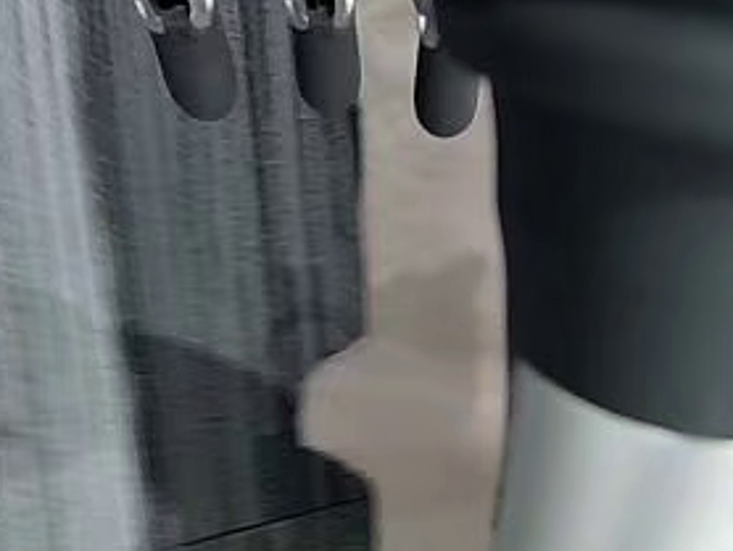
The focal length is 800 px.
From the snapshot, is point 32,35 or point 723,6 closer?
point 723,6

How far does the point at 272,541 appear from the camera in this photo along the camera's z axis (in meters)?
0.679

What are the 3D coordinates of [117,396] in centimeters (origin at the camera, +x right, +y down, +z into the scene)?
(-19.4, 9.5, 61.7)

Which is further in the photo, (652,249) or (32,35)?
(32,35)

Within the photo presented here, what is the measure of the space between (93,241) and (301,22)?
1.529 feet

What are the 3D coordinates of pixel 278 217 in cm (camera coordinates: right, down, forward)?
(-7.3, -4.7, 66.2)

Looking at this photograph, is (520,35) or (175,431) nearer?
(520,35)

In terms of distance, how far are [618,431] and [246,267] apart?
602 mm

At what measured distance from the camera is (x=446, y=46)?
6.4 cm

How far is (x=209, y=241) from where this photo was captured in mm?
640

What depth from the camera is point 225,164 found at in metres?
0.641

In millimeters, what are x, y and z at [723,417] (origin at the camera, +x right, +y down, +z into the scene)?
(28, 11, 61)

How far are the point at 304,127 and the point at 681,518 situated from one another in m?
0.620

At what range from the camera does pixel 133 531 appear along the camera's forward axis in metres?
0.627

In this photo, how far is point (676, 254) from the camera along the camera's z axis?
5.7cm

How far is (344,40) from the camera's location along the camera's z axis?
186mm

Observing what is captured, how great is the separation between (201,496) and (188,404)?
0.079 m

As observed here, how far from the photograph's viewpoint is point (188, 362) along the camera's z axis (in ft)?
2.096

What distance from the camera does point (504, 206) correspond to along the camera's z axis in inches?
2.65
